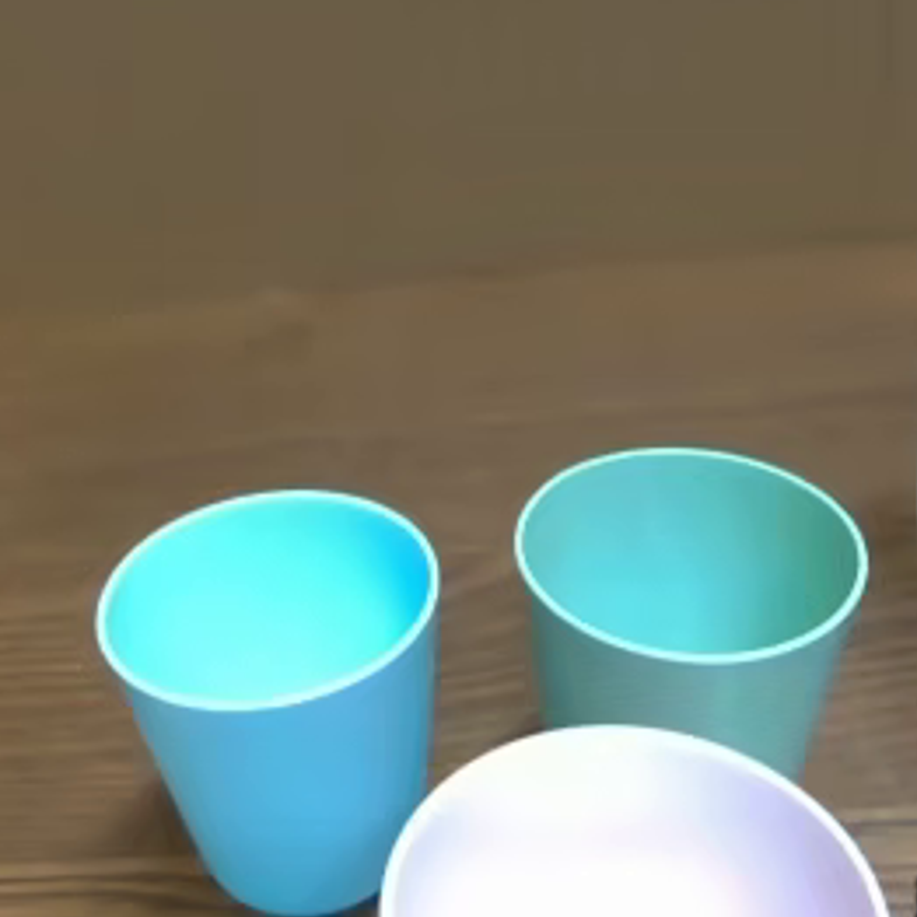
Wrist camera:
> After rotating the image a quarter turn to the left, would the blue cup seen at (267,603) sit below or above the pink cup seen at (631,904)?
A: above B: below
B
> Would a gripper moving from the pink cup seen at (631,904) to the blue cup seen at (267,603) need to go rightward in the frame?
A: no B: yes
A
